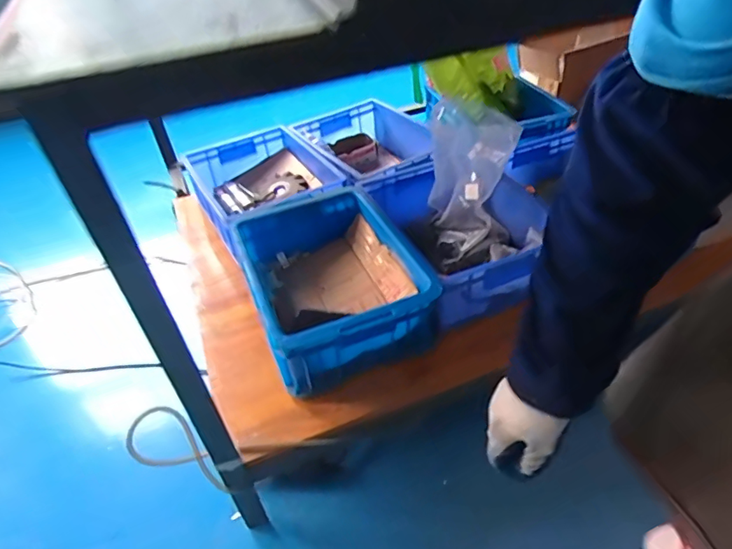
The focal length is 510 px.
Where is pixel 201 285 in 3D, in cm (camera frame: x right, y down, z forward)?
(-37.3, 2.5, 115.5)

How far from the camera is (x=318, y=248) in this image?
45.80 inches

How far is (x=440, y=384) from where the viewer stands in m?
0.895

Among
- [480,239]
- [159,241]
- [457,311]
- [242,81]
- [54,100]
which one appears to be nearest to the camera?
[54,100]

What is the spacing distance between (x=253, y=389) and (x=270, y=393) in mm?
32

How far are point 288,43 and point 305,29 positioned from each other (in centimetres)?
2.0

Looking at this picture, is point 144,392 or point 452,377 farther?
point 144,392

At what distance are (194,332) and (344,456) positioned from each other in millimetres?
825

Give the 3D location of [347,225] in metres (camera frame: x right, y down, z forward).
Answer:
(-0.043, -0.112, 1.175)

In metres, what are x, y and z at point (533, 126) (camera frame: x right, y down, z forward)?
(0.444, -0.392, 1.350)

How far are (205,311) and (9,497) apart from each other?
550mm

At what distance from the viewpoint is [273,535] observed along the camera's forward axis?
881 mm

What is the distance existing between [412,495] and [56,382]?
0.850 metres

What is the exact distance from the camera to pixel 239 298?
44.67 inches

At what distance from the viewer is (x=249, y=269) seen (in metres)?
0.963

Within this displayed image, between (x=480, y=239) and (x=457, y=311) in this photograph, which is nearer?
(x=457, y=311)

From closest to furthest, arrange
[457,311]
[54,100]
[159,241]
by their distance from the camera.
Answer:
[54,100] → [457,311] → [159,241]

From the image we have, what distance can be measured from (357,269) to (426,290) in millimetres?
234

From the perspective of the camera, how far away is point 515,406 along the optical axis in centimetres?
49.0

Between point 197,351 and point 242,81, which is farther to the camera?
point 197,351

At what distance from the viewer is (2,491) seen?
106.1cm

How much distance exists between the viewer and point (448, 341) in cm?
93.8

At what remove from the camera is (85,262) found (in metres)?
1.498
